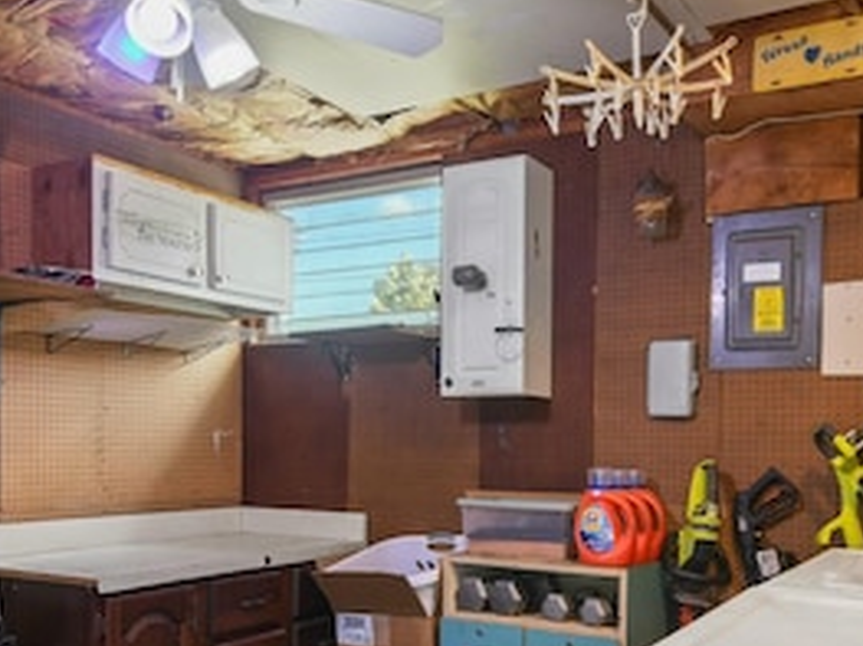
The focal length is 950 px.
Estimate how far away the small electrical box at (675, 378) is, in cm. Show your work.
Edge pixels: (672, 339), (672, 420)
True size ≈ 29.1 cm
Size in pixels = 420 - 339 = 81 px
Depth = focal length · true size / size in pixels = 950 · 29.1 / 81 = 341.3 cm
